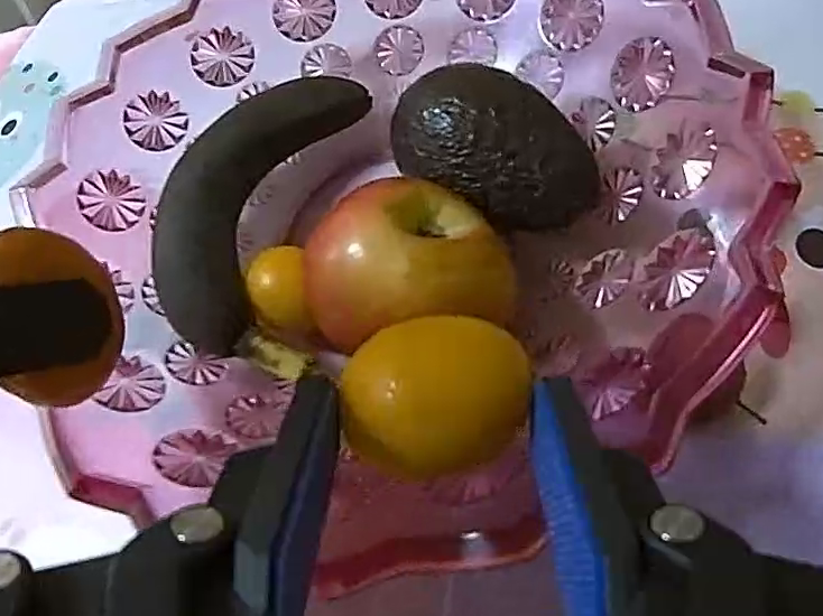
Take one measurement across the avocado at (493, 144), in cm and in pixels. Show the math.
Physical size ≈ 8.1 cm
Edge pixels: (402, 90), (597, 206)
Size in the image = √((597 - 402)² + (206 - 90)²) = 227 px
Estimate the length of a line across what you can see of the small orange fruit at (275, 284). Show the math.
Physical size ≈ 3.1 cm
Edge pixels: (271, 247), (282, 332)
Size in the image = √((282 - 271)² + (332 - 247)²) = 86 px
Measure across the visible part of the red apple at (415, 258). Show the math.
Physical size ≈ 6.3 cm
Edge pixels: (305, 277), (507, 244)
Size in the image = √((507 - 305)² + (277 - 244)²) = 205 px
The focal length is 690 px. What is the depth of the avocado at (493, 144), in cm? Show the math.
Depth = focal length × physical size / size in the image = 690 × 8.1 / 227 = 24.6 cm
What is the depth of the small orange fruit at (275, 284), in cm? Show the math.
Depth = focal length × physical size / size in the image = 690 × 3.1 / 86 = 24.9 cm
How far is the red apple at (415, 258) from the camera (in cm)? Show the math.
Depth = focal length × physical size / size in the image = 690 × 6.3 / 205 = 21.2 cm
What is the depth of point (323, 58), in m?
0.309
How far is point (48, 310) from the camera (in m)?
0.128
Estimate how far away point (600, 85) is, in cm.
26.2
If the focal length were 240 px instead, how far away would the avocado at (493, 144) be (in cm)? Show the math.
Depth = focal length × physical size / size in the image = 240 × 8.1 / 227 = 8.6 cm
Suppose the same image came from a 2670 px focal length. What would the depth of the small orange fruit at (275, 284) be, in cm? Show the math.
Depth = focal length × physical size / size in the image = 2670 × 3.1 / 86 = 96.2 cm
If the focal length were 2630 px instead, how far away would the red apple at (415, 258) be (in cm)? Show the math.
Depth = focal length × physical size / size in the image = 2630 × 6.3 / 205 = 80.8 cm
